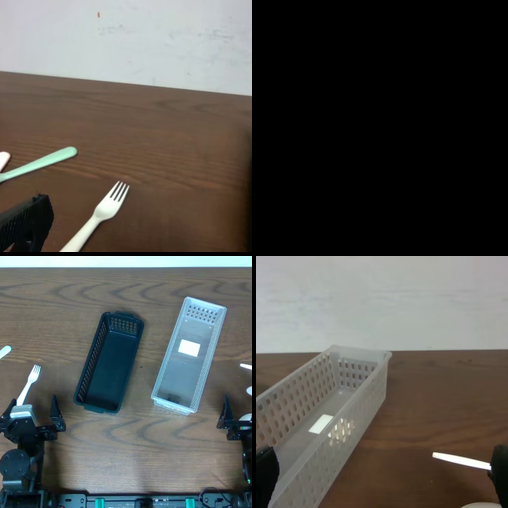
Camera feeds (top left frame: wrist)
<question>In the wrist view, how should the gripper be shifted to sit in line with the white fork near (99,214)?</question>
<answer>65 mm to the left / 142 mm down.</answer>
<question>how far forward along the gripper's axis is the white fork near (99,214) relative to the finger tips</question>
<answer>126 mm.</answer>
